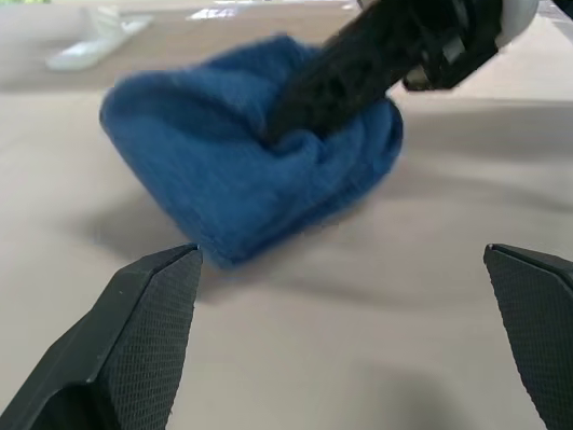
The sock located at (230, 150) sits 15.4 cm from the camera.
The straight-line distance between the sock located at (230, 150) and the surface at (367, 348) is 8.3 cm.
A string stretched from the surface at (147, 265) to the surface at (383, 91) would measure 11.6 cm.
